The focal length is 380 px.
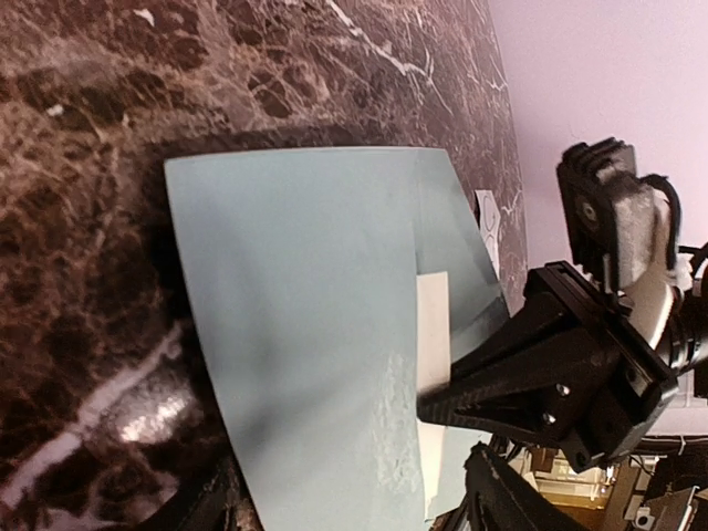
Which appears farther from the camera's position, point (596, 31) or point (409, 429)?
point (596, 31)

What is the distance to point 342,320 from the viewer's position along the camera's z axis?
0.124 m

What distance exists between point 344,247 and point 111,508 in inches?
4.04

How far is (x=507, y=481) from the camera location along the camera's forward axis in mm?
70

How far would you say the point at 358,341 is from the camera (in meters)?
0.129

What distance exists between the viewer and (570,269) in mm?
181

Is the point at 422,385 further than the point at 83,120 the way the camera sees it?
Yes

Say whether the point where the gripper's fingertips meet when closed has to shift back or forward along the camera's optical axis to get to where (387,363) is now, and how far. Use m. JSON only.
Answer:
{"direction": "forward", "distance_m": 0.047}

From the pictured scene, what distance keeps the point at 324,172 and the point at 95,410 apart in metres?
0.095

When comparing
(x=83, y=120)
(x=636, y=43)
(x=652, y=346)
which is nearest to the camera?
(x=83, y=120)

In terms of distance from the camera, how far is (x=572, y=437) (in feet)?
0.478

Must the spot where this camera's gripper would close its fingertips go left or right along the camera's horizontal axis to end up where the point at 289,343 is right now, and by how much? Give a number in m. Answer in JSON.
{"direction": "left", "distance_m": 0.019}

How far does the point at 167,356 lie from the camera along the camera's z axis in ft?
0.270

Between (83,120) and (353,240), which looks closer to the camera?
(83,120)

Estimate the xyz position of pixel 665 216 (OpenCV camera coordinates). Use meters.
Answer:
(0.117, -0.018, 0.103)

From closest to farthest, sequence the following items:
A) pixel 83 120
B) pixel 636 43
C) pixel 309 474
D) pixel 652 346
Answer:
pixel 83 120 < pixel 309 474 < pixel 652 346 < pixel 636 43

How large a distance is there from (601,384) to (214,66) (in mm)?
188

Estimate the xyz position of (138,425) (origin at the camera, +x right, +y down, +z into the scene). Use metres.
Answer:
(-0.048, 0.037, 0.074)

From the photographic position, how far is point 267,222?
0.103m

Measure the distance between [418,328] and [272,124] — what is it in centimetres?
9.5

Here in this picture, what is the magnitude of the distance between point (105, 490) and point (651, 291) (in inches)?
7.89

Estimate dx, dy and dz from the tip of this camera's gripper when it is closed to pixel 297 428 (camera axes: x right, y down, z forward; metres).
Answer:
(-0.017, -0.004, 0.018)

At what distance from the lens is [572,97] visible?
53.3cm

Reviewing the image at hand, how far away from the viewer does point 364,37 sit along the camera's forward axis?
160 millimetres

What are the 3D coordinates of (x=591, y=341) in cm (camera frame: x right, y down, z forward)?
(10.3, 3.1, 13.3)

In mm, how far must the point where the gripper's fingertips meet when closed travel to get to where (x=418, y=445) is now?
76

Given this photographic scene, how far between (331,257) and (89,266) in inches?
2.86
